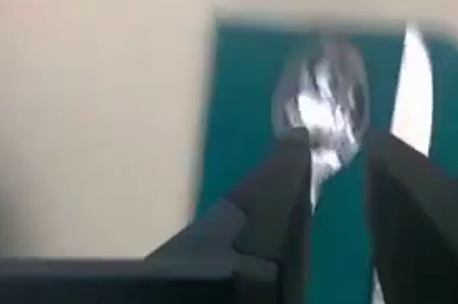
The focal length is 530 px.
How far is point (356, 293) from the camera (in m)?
0.237
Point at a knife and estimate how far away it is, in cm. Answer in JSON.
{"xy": [412, 108], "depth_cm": 24.4}
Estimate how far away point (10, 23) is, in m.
0.245
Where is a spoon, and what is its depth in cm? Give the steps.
Position in the image: (321, 91)
Edges: (320, 42), (320, 190)
Size in the image = 190 - 42 = 148 px
True size ≈ 6.7 cm
Distance = focal length · true size / size in the image = 530 · 6.7 / 148 = 24.0 cm
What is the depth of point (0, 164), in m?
0.241
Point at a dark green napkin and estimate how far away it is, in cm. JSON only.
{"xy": [258, 47], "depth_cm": 24.6}
